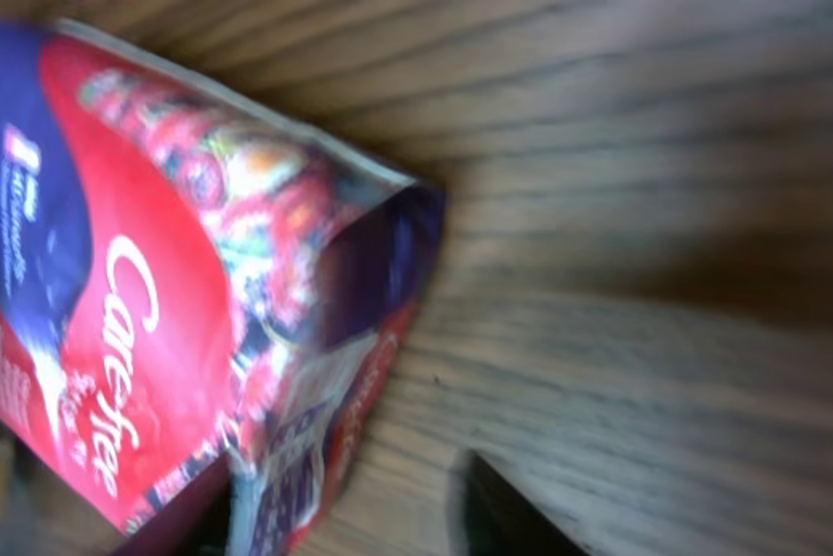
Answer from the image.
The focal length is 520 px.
Getting the TCP in line with the packet located at column 202, row 249 takes 0.026 meters to the left and 0.038 meters up.
The forward offset of the packet located at column 202, row 249 from the gripper's fingertips along the gripper's axis is 0.018 meters.
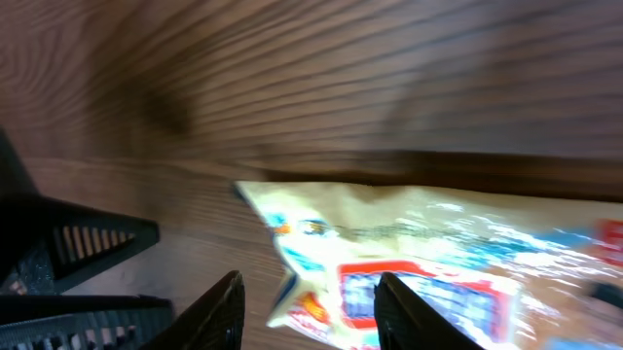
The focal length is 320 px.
The forward offset of the packet located at column 509, row 259 from the gripper's fingertips along the gripper's axis is 0.046 meters.
